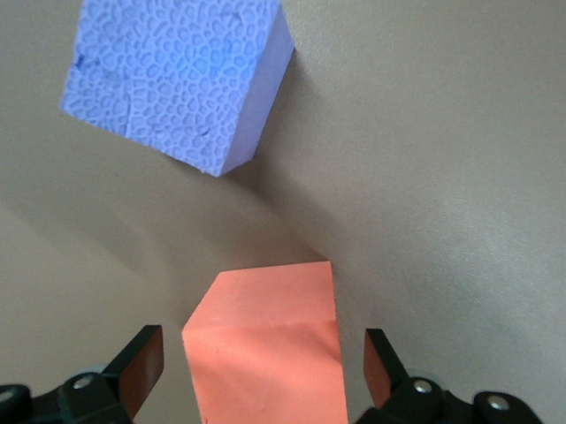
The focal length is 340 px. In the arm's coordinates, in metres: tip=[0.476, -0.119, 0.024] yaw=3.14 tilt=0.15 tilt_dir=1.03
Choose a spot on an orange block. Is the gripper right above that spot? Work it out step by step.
Orange block: at (260, 336)
Spot straight below the gripper: (264, 345)
Offset right in the picture ≈ 0.003 m
Offset up in the picture ≈ 0.021 m
Picture right, in the arm's axes = (cos(yaw), sin(yaw)) = (cos(3.14), sin(3.14)) = (-1.000, 0.002)
Picture up, in the arm's axes = (-sin(yaw), cos(yaw)) = (-0.002, -1.000)
Move = offset right * picture right + offset up * picture up = 0.003 * (-1.000, 0.002) + 0.021 * (-0.002, -1.000) = (-0.003, -0.021) m
Goal = tip + move = (0.476, -0.119) + (-0.003, -0.021) = (0.473, -0.140) m
Distance to move = sqrt((-0.003)^2 + (-0.021)^2) = 0.021 m
Lined up (within 0.02 m)? 0.021 >= 0.02, so no
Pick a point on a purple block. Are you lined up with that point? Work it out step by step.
Purple block: at (179, 77)
Spot straight below the gripper: (264, 345)
Offset right in the picture ≈ -0.019 m
Offset up in the picture ≈ 0.116 m
Picture right, in the arm's axes = (cos(yaw), sin(yaw)) = (cos(3.14), sin(3.14)) = (-1.000, 0.002)
Picture up, in the arm's axes = (-sin(yaw), cos(yaw)) = (-0.002, -1.000)
Move = offset right * picture right + offset up * picture up = -0.019 * (-1.000, 0.002) + 0.116 * (-0.002, -1.000) = (0.019, -0.116) m
Goal = tip + move = (0.476, -0.119) + (0.019, -0.116) = (0.495, -0.235) m
Distance to move = sqrt(0.019^2 + (-0.116)^2) = 0.118 m
Lined up (within 0.02 m)? 0.118 >= 0.02, so no
